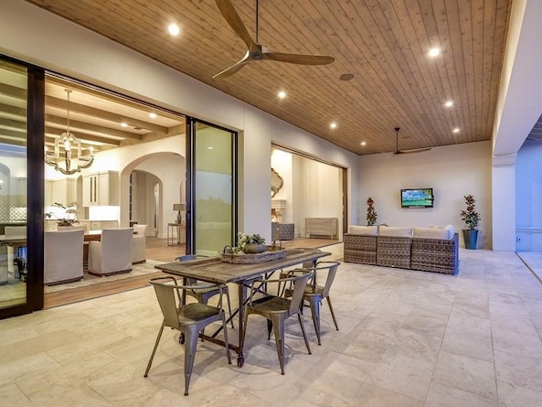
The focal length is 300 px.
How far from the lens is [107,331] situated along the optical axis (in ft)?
9.66

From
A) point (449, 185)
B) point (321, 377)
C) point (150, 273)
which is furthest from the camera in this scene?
point (449, 185)

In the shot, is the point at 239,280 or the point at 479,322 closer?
the point at 239,280

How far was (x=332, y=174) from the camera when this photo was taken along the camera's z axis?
37.9ft

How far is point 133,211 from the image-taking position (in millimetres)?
12531

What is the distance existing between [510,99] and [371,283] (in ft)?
10.9

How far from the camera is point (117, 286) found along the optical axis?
179 inches

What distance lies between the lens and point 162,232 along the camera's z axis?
1206 cm

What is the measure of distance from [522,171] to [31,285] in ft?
36.4

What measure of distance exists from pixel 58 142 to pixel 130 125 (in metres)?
1.49

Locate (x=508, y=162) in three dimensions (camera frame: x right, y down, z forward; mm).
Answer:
(6499, -1126, 7990)

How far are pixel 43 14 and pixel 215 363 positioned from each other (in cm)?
396

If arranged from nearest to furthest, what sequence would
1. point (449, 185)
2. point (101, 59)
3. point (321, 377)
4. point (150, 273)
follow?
point (321, 377), point (101, 59), point (150, 273), point (449, 185)

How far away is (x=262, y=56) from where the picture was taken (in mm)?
2771

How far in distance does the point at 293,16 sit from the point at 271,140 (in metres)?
3.52

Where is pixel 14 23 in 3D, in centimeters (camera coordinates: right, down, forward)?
(-261, -183, 309)

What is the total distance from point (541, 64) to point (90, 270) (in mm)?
7031

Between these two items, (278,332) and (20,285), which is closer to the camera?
(278,332)

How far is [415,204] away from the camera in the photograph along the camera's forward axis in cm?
1019

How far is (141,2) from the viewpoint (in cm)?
308

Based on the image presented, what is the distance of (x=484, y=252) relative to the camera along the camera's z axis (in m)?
7.96

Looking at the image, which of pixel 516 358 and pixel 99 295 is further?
pixel 99 295

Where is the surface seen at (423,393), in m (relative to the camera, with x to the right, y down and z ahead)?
(1.00, 1.24, 1.92)
